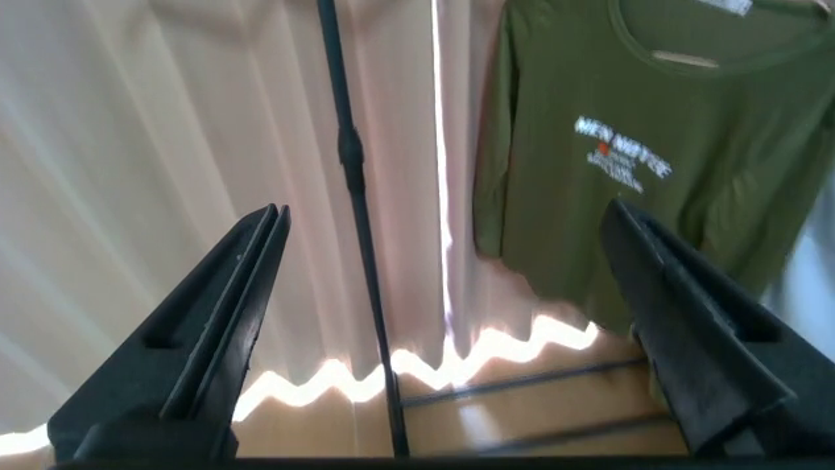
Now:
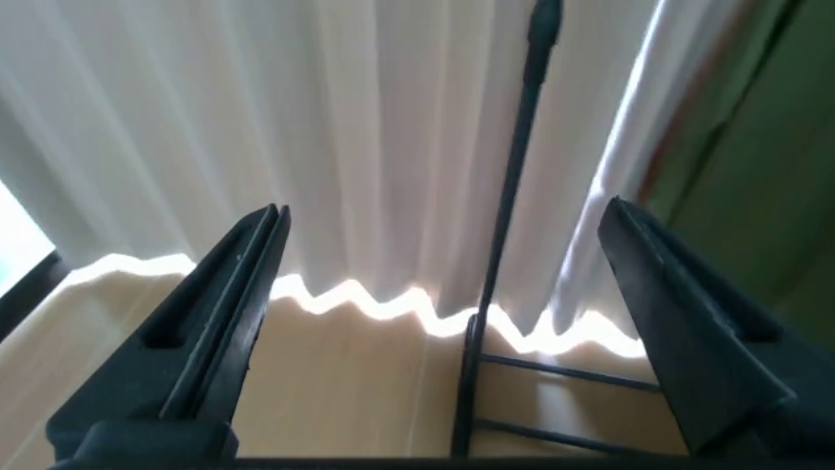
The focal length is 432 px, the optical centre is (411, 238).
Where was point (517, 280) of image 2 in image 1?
[414, 324]
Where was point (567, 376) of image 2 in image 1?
[480, 394]
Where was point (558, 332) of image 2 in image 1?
[463, 356]
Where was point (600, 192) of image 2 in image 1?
[451, 241]
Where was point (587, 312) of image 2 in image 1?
[482, 331]
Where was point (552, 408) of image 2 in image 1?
[474, 426]
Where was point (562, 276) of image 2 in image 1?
[447, 311]
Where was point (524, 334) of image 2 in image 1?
[435, 368]
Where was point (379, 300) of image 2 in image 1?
[297, 383]
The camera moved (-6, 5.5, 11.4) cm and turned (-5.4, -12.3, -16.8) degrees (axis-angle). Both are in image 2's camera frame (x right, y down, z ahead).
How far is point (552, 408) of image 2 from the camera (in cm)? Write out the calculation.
Match in image 1: (474, 426)
Lens distortion: small
Without the rotation = (474, 426) rotated by (5.4, 12.3, 16.8) degrees = (515, 410)
Parallax in x = 515 − 552 = -37 px
Pixels from centre = 515 − 411 = 104 px
Depth = (focal length × move right − pixels from centre × move ahead) ÷ parallax = (432 × (-6) − 104 × 11.4) ÷ (-37) = (-2592 − 1185.6) ÷ (-37) = -3777.6 ÷ (-37) = 102.1 cm
